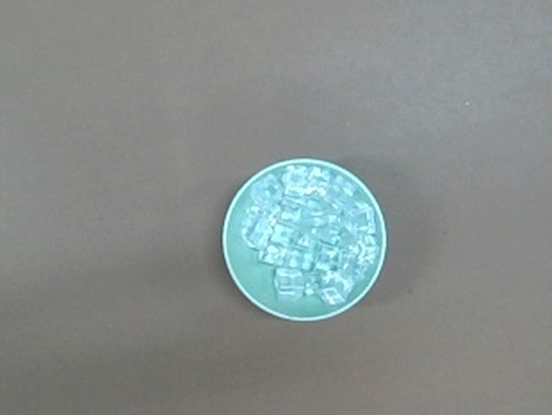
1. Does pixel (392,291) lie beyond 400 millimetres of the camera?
yes
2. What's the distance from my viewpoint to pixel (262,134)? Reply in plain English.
It's roughly 612 millimetres from the lens.
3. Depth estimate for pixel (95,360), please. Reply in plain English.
It's roughly 647 millimetres from the lens.
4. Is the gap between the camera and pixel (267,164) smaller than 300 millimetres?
no
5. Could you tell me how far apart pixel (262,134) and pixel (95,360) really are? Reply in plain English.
roughly 258 millimetres
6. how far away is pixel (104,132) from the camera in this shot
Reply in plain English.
Pixel (104,132) sits about 628 millimetres away.
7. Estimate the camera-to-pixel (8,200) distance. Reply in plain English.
I'd estimate 643 millimetres.
